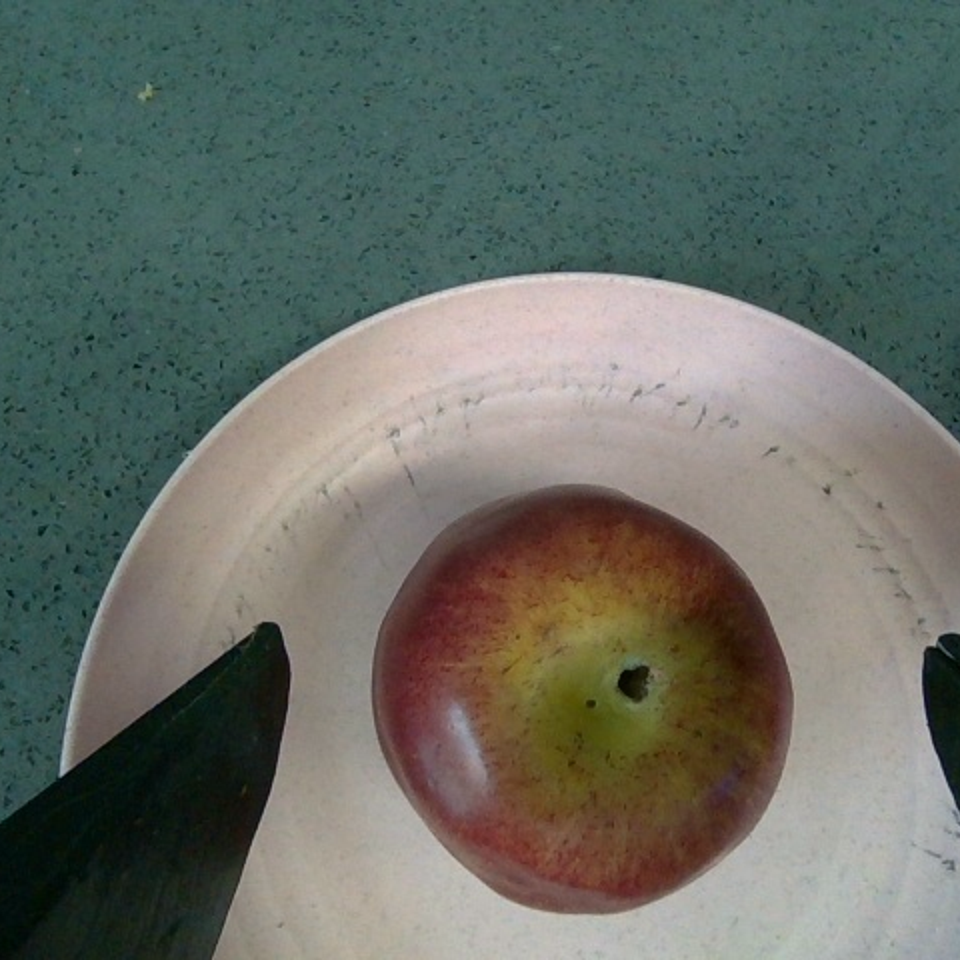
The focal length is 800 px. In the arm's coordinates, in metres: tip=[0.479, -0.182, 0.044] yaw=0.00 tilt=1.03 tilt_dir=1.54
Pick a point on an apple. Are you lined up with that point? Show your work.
Apple: at (585, 689)
Going straight down, the gripper lands at: (573, 705)
Offset right in the image ≈ 0.002 m
Offset up in the image ≈ 0.003 m
Image right, in the arm's axes = (cos(yaw), sin(yaw)) = (cos(0.00), sin(0.00)) = (1.000, 0.000)
Image up, in the arm's axes = (-sin(yaw), cos(yaw)) = (0.000, 1.000)
Move = offset right × image right + offset up × image up = 0.002 × (1.000, 0.000) + 0.003 × (0.000, 1.000) = (0.002, 0.003) m
New position = tip + move = (0.479, -0.182) + (0.002, 0.003) = (0.481, -0.179) m
Distance to move = √(0.002² + 0.003²) = 0.004 m
Lined up (within 0.02 m)? 0.004 < 0.02, so yes
